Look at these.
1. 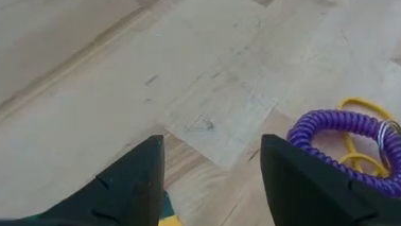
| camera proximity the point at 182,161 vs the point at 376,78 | point at 182,161 |
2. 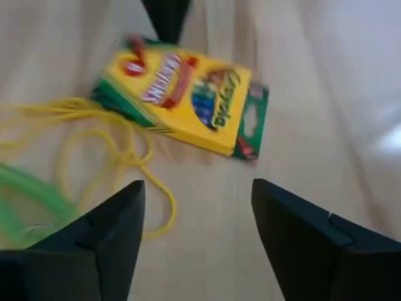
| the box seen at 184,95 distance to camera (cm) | 18.5 |
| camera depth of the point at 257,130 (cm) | 19.6 |
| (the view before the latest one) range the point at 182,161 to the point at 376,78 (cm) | 13.6 |
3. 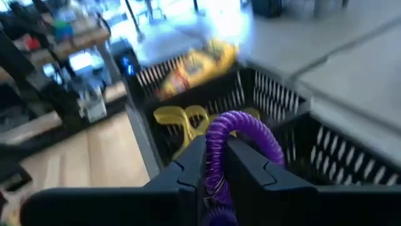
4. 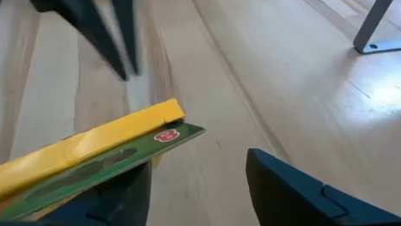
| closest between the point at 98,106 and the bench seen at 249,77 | point at 98,106 |
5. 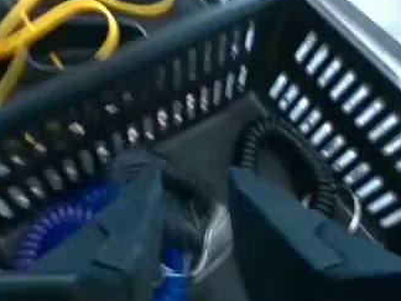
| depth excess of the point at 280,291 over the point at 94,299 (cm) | 3.4 |
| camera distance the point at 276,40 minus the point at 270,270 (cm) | 8.9 |
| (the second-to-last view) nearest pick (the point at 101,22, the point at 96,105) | point at 101,22 |
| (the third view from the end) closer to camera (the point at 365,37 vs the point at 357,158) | point at 357,158 |
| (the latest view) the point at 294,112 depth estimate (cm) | 18.3 |
